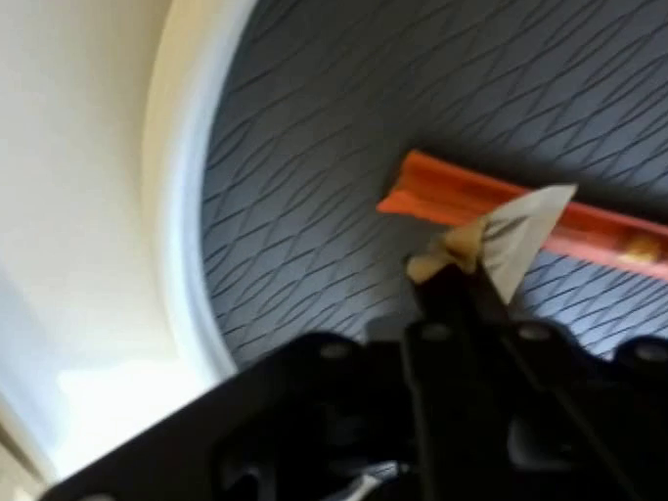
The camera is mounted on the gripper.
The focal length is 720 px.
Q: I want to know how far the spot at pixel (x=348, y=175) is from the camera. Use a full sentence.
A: From the viewpoint of this photo, the spot at pixel (x=348, y=175) is 23 centimetres away.
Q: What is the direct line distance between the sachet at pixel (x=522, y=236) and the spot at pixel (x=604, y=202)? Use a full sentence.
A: The distance of the sachet at pixel (x=522, y=236) from the spot at pixel (x=604, y=202) is about 9 centimetres.
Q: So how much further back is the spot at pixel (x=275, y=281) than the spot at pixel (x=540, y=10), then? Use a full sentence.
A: The depth offset of the spot at pixel (x=275, y=281) relative to the spot at pixel (x=540, y=10) is 6 centimetres.
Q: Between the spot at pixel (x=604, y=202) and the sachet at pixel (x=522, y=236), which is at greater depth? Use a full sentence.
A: Of the spot at pixel (x=604, y=202) and the sachet at pixel (x=522, y=236), the more remote from the camera is the spot at pixel (x=604, y=202).
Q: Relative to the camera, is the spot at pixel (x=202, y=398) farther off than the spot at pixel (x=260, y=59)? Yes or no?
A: no
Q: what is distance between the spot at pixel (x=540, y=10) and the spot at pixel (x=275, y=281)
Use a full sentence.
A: The distance of the spot at pixel (x=540, y=10) from the spot at pixel (x=275, y=281) is about 13 centimetres.
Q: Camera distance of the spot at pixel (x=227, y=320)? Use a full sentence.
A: As far as I can tell, the spot at pixel (x=227, y=320) is 27 centimetres from the camera.
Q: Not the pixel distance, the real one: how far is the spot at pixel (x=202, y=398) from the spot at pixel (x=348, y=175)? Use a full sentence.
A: The actual distance between the spot at pixel (x=202, y=398) and the spot at pixel (x=348, y=175) is close to 13 centimetres.
